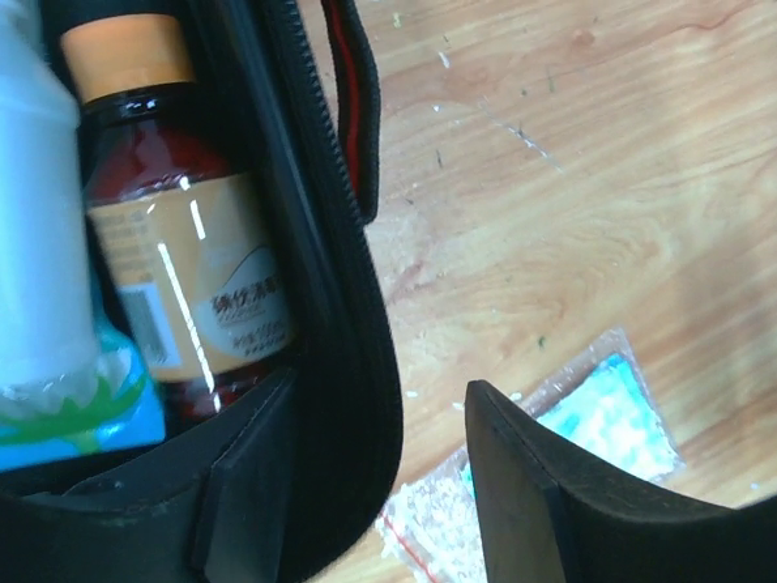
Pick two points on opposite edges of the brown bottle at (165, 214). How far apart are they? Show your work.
Real span ≈ 4.0 cm
Edges: (99, 239), (251, 183)
Span in the image = √((251 − 99)² + (239 − 183)²) = 162 px
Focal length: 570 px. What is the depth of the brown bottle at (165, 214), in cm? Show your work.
Depth = focal length × real span ÷ span in the image = 570 × 4.0 ÷ 162 = 14.1 cm
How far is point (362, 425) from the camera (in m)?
0.13
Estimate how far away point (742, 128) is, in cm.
23.9
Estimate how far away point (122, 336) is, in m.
0.16
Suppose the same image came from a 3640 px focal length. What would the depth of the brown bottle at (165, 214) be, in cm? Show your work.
Depth = focal length × real span ÷ span in the image = 3640 × 4.0 ÷ 162 = 89.9 cm
